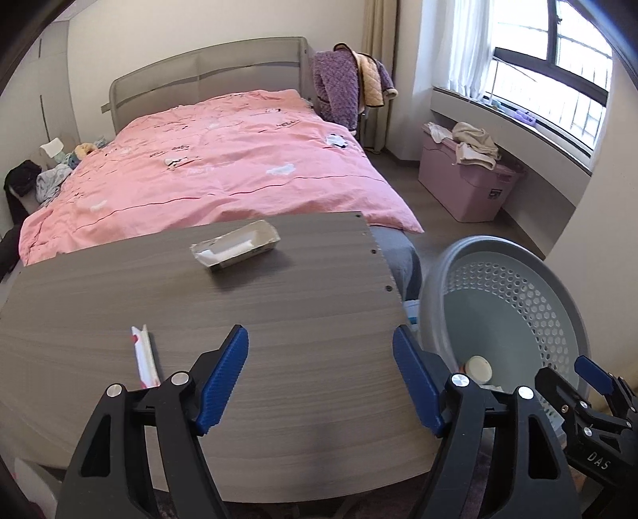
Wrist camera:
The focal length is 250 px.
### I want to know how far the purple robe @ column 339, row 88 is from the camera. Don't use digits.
One thousand eighty-six millimetres.

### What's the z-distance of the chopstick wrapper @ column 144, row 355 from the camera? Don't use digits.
One hundred sixty-six millimetres.

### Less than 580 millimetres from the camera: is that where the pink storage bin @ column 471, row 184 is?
Nope.

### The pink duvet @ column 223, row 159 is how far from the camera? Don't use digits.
Six hundred sixty-one millimetres.

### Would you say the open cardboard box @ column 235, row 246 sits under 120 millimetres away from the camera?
Nope.

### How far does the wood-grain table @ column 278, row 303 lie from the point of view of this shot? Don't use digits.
Two hundred twenty-eight millimetres.

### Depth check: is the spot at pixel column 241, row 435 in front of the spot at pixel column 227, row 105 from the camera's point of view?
Yep.

